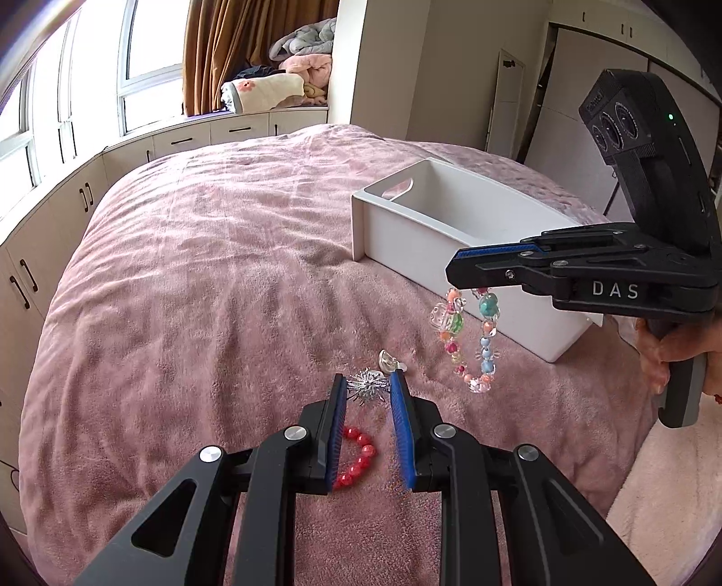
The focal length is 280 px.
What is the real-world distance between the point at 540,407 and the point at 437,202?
1.097ft

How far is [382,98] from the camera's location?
3.914 feet

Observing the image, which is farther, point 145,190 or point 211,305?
point 145,190

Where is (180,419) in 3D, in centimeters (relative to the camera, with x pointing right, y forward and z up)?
(-15.2, 18.0, -9.0)

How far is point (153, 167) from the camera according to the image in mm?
501

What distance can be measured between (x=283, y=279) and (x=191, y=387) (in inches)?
6.28

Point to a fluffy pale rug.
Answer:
(668, 495)

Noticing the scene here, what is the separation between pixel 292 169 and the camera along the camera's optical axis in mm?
532

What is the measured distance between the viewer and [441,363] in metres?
0.263

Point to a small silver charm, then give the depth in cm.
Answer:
(389, 361), 25.8 cm

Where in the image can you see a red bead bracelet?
(356, 455)

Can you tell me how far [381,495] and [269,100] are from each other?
1775mm

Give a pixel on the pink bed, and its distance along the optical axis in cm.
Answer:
(202, 271), 29.4 cm

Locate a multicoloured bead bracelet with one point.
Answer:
(470,336)

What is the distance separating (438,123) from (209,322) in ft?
6.413

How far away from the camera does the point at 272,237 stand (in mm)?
356

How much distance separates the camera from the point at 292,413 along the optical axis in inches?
8.29

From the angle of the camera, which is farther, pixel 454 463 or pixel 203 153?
pixel 203 153

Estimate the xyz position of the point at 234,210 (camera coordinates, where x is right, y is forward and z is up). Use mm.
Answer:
(-209, 393, 164)

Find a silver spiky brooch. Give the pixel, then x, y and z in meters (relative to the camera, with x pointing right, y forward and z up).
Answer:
(368, 384), at (0.002, 0.124, -0.034)

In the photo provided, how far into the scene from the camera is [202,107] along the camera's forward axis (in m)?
1.288

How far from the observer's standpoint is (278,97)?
47.10 inches

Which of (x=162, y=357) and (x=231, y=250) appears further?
(x=231, y=250)
